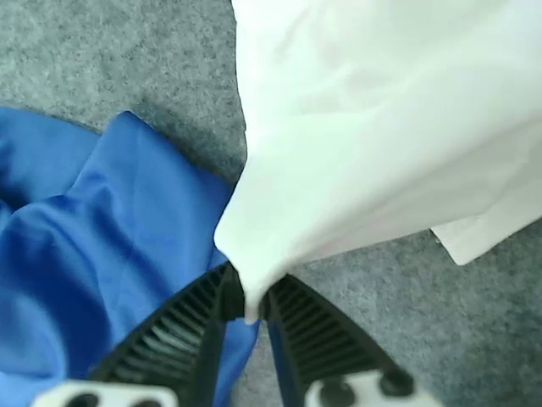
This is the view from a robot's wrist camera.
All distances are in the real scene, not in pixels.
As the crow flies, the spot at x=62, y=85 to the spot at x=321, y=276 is 16.4 cm.
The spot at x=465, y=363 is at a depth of 19.0 cm.
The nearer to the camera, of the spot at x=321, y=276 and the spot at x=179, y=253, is the spot at x=179, y=253.
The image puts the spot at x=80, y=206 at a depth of 18.3 cm.
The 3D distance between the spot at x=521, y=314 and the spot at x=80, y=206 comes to 21.6 cm.
